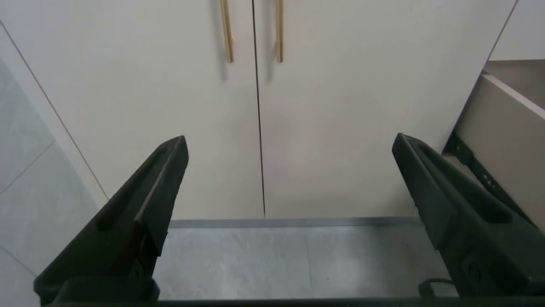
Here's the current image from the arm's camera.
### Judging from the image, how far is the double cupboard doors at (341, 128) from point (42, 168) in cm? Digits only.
60.7

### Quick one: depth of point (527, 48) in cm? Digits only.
46.8

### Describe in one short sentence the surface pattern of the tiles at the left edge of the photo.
The tiles are grey with thin lines between them.

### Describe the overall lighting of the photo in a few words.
Dim, soft indoor lighting

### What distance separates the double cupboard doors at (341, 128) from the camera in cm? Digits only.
57.1

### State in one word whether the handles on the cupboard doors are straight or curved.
Straight

